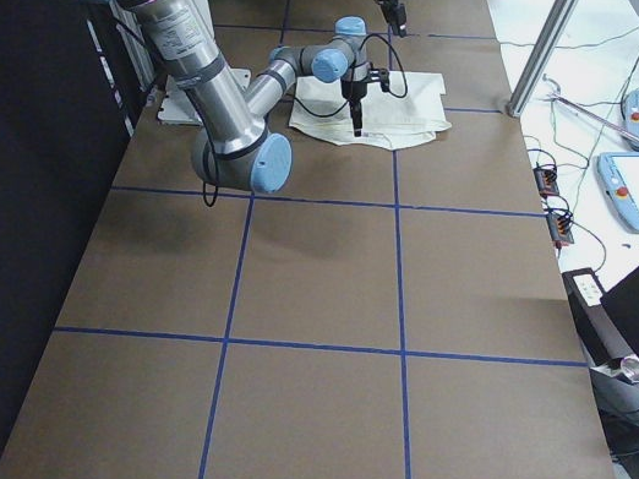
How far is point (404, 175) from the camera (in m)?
1.301
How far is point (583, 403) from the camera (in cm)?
94.4
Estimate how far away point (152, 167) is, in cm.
131.0
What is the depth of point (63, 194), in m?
1.109
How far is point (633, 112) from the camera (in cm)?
154.2
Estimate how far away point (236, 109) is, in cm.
77.7
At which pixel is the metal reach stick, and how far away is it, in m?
(617, 126), 1.531 m
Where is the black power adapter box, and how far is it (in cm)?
(602, 341), 106.7 cm
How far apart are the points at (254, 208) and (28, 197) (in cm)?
51.9
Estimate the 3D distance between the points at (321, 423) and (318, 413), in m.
0.019
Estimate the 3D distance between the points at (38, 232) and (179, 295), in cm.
34.5
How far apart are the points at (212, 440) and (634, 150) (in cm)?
151.6
